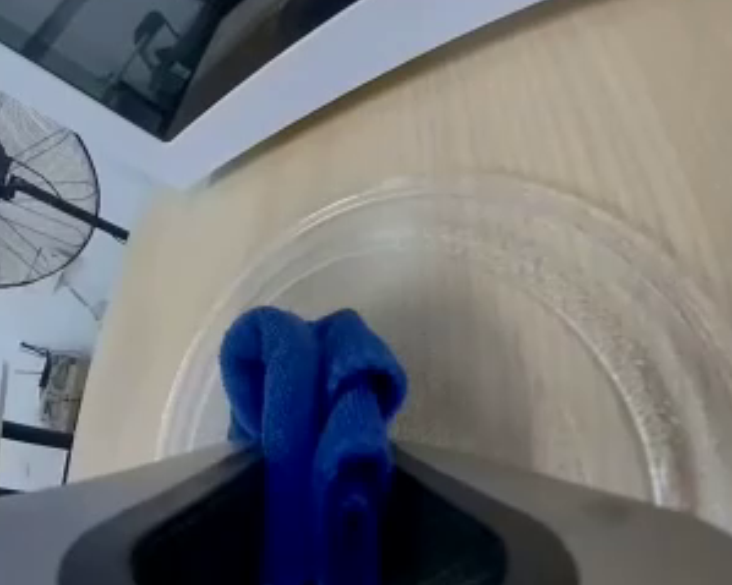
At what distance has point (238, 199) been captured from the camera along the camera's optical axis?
244mm

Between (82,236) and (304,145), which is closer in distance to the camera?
(304,145)

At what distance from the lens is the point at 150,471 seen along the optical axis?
77 millimetres

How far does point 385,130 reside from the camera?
0.178m

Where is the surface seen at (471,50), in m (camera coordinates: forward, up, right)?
(0.161, 0.119, 0.055)

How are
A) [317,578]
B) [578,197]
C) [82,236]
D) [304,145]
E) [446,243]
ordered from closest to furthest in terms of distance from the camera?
[317,578] < [578,197] < [446,243] < [304,145] < [82,236]

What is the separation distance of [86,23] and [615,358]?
0.261 m

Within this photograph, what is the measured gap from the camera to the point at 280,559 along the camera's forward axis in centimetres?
9.2

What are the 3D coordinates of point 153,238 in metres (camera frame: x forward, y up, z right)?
(0.325, 0.052, -0.208)

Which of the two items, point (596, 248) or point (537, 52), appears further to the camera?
point (537, 52)

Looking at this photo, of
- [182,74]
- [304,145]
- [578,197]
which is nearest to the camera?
[578,197]

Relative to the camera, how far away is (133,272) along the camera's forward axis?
0.326 m

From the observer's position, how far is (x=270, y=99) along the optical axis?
0.186 metres

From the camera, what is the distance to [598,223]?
0.107 metres

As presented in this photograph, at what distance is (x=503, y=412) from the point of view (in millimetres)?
105

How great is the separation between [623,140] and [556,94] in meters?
0.035

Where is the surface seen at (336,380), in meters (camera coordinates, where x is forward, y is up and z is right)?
(0.103, -0.025, -0.008)

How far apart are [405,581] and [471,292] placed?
0.089m

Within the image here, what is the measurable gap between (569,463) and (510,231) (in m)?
0.074

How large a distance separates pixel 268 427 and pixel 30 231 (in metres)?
1.469

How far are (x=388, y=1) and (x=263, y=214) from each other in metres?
0.135

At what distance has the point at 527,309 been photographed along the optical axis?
0.111 metres
